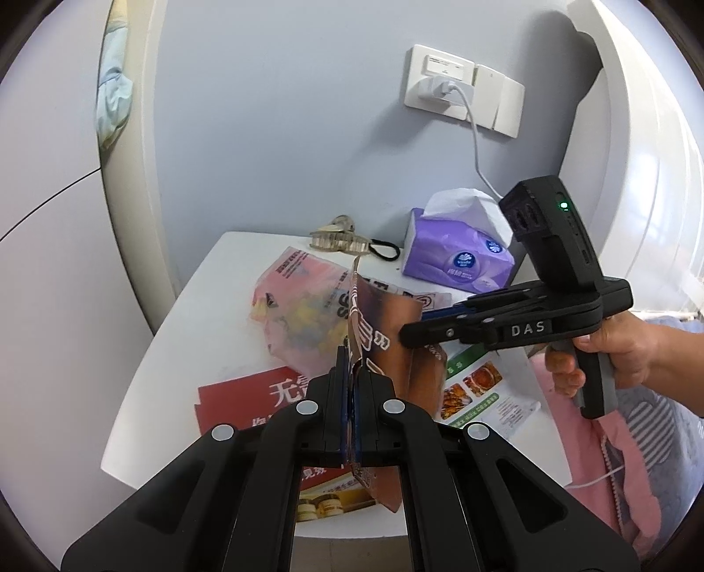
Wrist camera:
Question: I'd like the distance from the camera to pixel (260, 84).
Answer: I'd say 9.9 in.

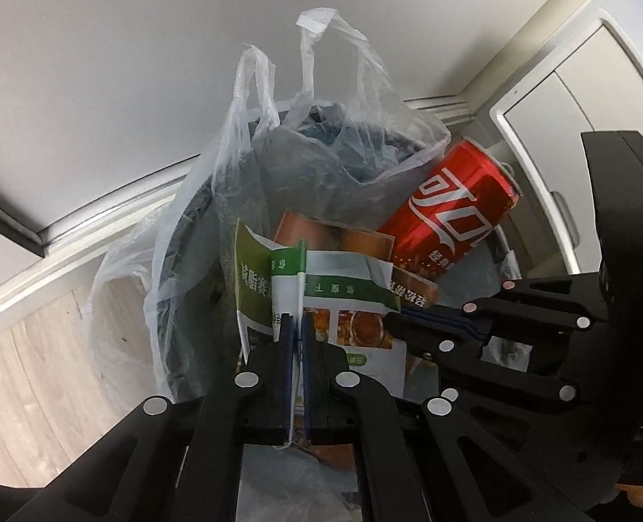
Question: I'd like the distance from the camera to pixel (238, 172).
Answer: I'd say 5.5 in.

